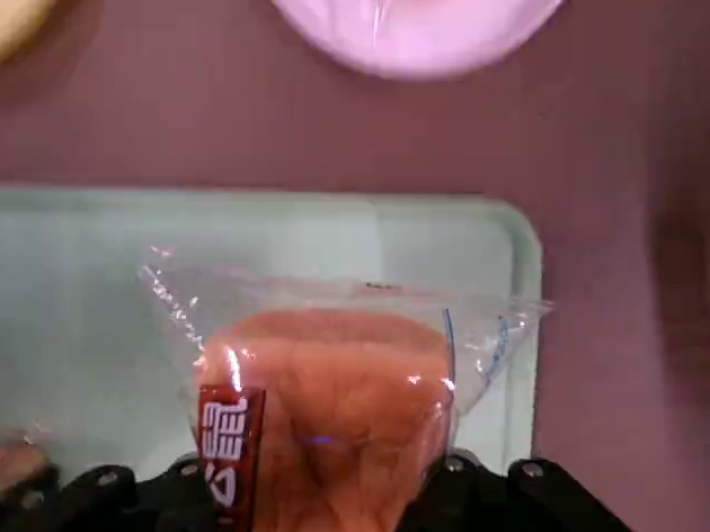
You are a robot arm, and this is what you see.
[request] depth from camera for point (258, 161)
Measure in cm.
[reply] 25.7 centimeters
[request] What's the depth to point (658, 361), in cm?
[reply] 25.4 centimeters
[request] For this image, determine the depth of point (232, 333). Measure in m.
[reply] 0.138 meters
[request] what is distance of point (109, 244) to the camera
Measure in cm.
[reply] 25.9 centimeters
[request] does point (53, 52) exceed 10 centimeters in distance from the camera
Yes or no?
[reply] yes
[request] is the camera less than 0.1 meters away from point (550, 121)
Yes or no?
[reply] no
